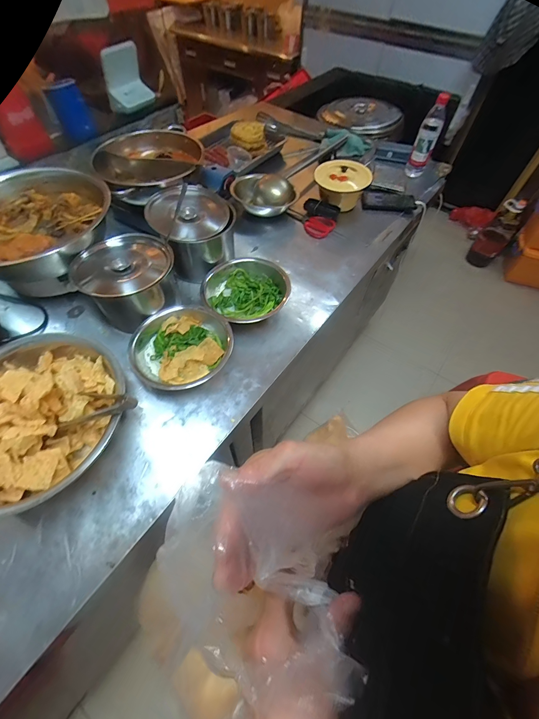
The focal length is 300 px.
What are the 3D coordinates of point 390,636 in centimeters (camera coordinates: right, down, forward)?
(8.9, 20.5, 22.7)

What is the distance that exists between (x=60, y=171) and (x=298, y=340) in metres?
0.734

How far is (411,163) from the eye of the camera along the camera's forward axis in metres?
1.116

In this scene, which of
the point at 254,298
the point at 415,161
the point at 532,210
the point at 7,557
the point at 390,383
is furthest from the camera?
the point at 532,210

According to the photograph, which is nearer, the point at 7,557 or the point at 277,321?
the point at 7,557

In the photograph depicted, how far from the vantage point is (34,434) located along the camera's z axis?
46.5cm

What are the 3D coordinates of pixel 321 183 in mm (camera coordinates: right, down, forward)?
(160, -544, 942)

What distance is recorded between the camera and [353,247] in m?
0.881

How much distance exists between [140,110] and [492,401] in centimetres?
126.8

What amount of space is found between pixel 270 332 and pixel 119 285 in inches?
13.47

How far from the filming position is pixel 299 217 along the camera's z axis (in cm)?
97.2

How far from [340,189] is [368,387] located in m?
1.036

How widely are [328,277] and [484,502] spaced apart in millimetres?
672

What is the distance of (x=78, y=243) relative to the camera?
69.7 cm

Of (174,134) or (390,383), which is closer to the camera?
(174,134)

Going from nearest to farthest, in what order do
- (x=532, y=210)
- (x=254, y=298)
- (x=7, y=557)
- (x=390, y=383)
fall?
(x=7, y=557)
(x=254, y=298)
(x=390, y=383)
(x=532, y=210)

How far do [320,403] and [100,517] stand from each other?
127.0cm

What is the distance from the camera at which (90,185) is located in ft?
2.577

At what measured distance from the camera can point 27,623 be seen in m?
0.431

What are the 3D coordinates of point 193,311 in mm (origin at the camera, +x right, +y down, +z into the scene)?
(-169, -107, 675)

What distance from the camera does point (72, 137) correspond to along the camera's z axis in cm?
93.3

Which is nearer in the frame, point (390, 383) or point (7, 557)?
point (7, 557)

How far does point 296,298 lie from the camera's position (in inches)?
29.03
